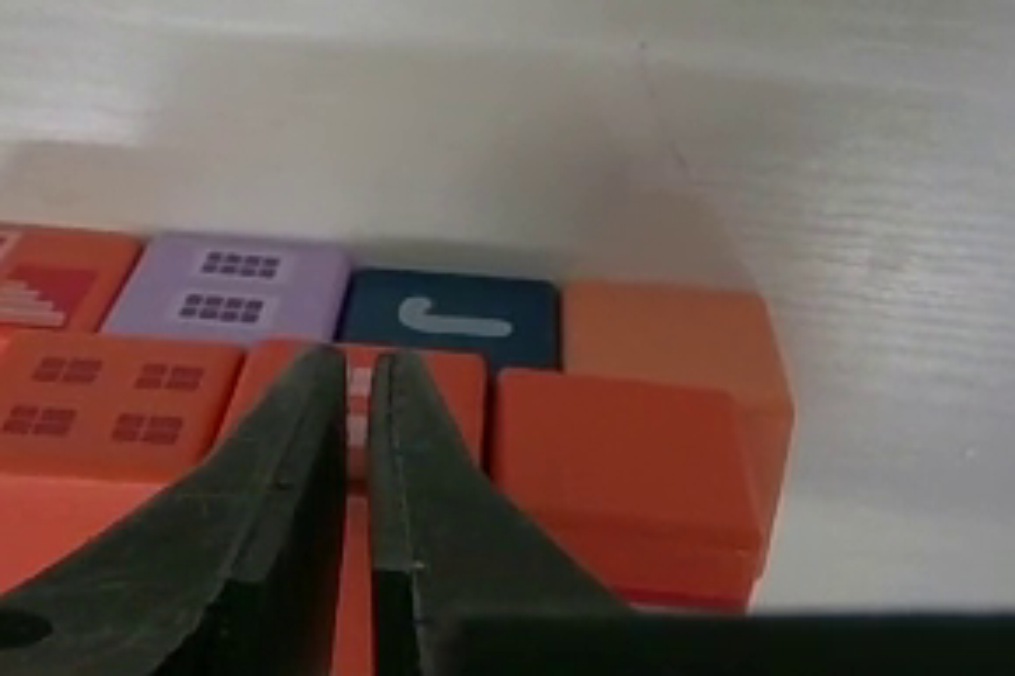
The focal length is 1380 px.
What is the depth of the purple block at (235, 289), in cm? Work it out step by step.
Actual size ≈ 3.0 cm
Edge pixels: (127, 280), (340, 299)
Apparent size = √((340 - 127)² + (299 - 280)²) = 214 px
Depth = focal length × actual size / apparent size = 1380 × 3.0 / 214 = 19.3 cm
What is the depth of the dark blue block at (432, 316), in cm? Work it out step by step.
Actual size ≈ 2.9 cm
Edge pixels: (346, 309), (558, 328)
Apparent size = √((558 - 346)² + (328 - 309)²) = 213 px
Depth = focal length × actual size / apparent size = 1380 × 2.9 / 213 = 18.8 cm
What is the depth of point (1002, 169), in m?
0.188
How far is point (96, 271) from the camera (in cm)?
19.2
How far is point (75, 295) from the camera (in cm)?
18.6
